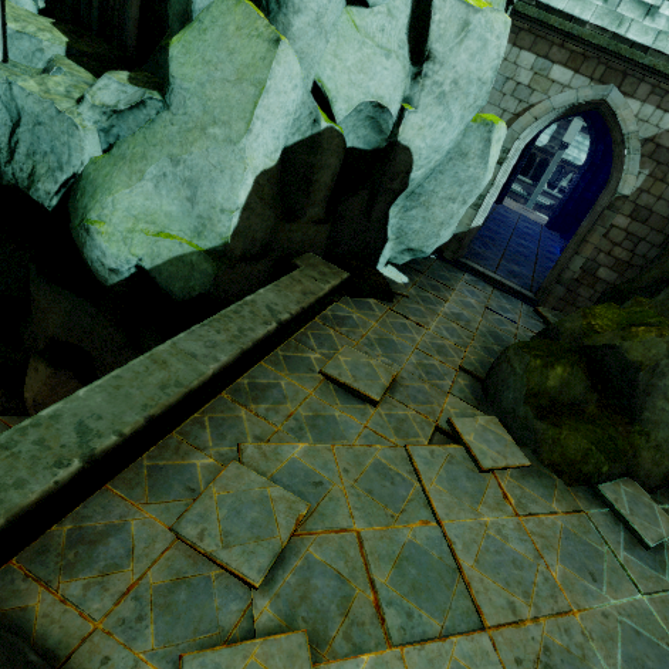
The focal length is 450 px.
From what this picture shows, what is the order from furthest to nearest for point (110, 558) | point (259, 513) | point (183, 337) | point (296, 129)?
point (296, 129), point (183, 337), point (259, 513), point (110, 558)

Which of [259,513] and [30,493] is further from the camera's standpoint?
[259,513]

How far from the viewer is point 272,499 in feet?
16.4

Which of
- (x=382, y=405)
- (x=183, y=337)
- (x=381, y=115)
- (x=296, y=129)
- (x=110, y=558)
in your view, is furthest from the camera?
(x=381, y=115)

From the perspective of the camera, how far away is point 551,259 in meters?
17.4

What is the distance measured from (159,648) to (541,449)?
5876 millimetres

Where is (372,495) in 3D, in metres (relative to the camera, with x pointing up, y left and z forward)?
(-1.99, -0.49, 5.57)

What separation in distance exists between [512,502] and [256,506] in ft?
11.6

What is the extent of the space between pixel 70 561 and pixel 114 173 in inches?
234

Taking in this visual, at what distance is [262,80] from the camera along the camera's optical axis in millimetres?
6785

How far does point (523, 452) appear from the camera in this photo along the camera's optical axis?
7087mm

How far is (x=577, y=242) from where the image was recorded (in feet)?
39.1

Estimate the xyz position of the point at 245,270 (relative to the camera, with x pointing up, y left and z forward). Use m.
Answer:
(1.08, 1.49, 7.85)

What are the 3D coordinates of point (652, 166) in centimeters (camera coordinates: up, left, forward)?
(403, -769, 1059)

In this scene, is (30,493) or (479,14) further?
(479,14)

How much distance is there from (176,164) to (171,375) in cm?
382

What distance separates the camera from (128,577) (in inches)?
160

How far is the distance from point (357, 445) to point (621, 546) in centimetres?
400

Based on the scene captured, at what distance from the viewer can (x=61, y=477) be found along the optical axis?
3.85 meters

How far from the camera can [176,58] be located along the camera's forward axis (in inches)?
278

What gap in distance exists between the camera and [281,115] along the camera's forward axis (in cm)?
725

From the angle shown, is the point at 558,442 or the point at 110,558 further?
the point at 558,442

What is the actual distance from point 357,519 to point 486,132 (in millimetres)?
8200
